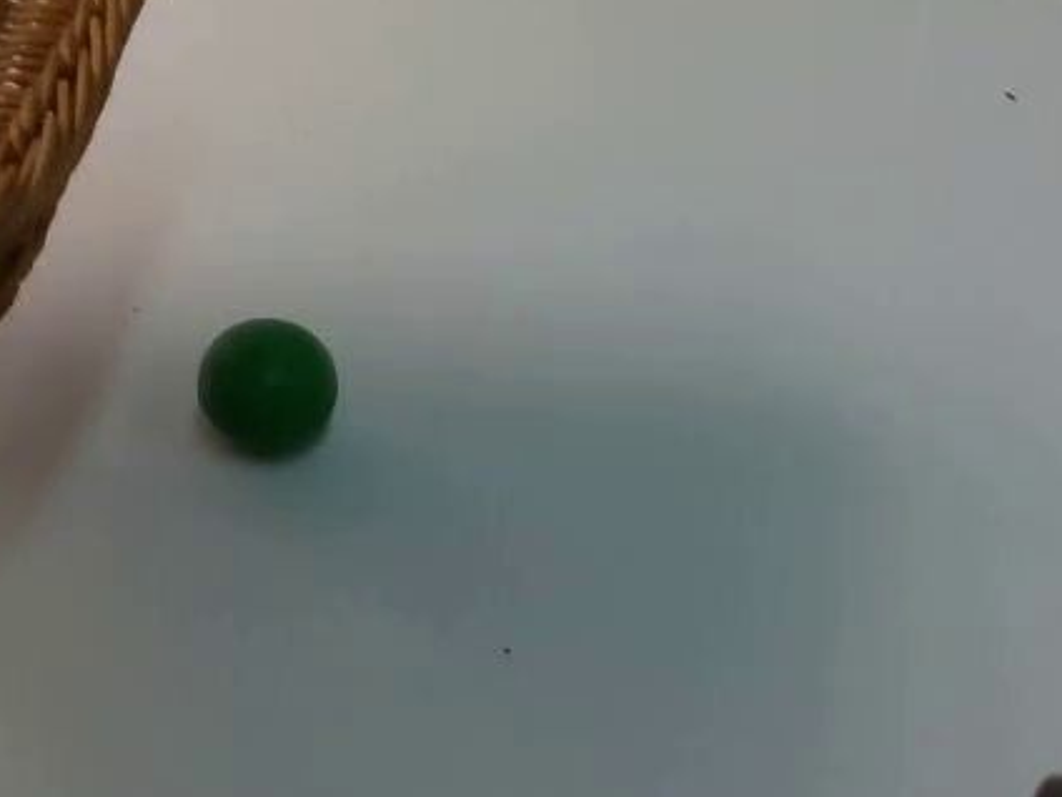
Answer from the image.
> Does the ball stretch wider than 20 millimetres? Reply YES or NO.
YES
